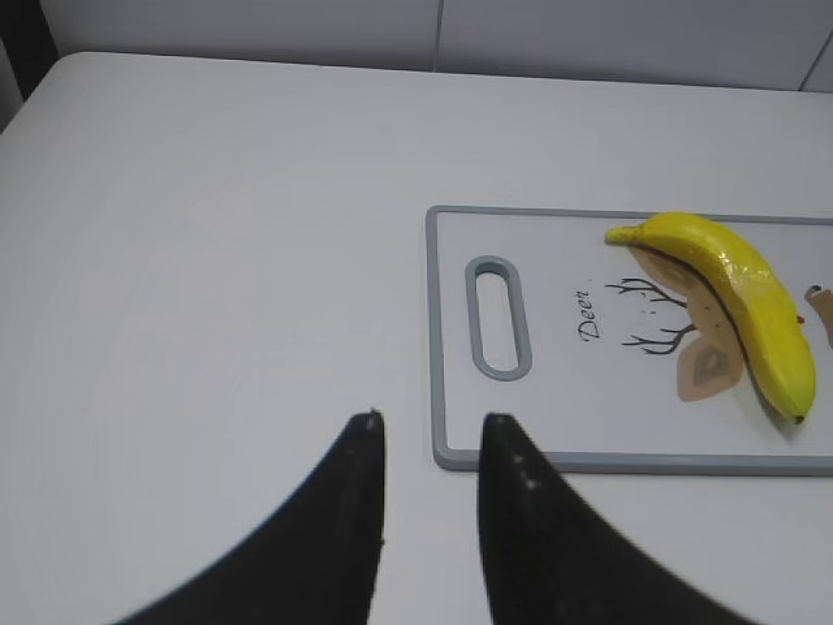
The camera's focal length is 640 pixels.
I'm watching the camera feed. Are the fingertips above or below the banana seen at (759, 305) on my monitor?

below

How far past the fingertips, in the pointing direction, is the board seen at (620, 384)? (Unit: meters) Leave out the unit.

0.272

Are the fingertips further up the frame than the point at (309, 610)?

yes

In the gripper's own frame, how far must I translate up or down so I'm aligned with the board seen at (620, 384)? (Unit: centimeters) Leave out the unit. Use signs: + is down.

13.0

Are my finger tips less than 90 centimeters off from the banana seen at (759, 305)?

yes

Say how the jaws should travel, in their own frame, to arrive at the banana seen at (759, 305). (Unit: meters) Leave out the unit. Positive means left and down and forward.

(-0.222, 0.084, 0.298)

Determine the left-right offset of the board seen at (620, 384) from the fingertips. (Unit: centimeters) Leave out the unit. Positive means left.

-12.7

